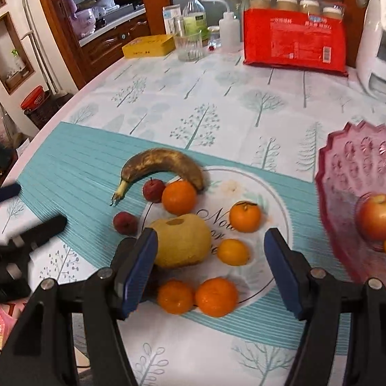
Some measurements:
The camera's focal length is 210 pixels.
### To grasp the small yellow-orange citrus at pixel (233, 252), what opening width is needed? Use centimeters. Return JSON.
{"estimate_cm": 3.9}

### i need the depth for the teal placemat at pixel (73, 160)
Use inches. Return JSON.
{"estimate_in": 14.3}

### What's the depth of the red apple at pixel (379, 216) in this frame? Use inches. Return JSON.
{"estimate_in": 7.2}

